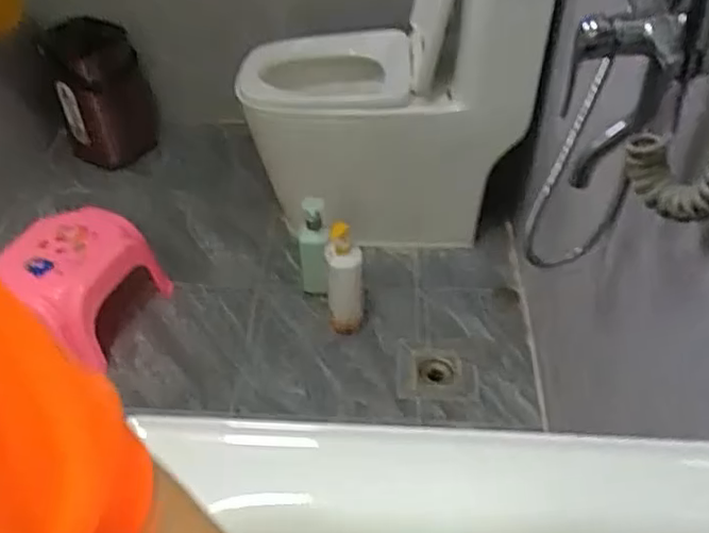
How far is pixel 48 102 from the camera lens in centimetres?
191.8

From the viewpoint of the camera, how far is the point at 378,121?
146.8 centimetres

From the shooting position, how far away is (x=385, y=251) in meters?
1.728

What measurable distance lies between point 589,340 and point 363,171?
24.43 inches

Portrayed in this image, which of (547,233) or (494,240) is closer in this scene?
(547,233)

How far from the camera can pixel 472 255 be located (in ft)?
5.426

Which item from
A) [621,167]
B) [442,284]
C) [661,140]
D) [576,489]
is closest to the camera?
[576,489]

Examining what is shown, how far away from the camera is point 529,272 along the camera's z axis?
1513 millimetres

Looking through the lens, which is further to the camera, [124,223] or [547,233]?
[124,223]

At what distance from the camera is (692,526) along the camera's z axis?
0.347m

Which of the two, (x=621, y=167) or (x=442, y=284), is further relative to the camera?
(x=442, y=284)

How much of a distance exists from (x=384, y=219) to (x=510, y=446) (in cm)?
128.5

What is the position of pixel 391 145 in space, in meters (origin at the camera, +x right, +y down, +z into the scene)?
(0.078, -0.263, 1.508)

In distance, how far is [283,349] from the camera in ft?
5.179

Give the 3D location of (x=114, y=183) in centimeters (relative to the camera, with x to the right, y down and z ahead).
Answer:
(-74.1, -25.1, 203.6)

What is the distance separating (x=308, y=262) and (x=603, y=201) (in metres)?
0.749

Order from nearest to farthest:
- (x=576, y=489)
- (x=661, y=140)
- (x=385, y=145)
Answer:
(x=576, y=489) < (x=661, y=140) < (x=385, y=145)

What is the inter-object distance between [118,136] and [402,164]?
93.4cm

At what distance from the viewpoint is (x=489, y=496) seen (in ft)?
1.187

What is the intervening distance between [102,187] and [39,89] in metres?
0.324

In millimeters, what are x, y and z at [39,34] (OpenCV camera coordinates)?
(-846, -617, 1796)

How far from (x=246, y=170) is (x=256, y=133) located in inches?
18.44

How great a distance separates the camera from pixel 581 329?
56.49 inches
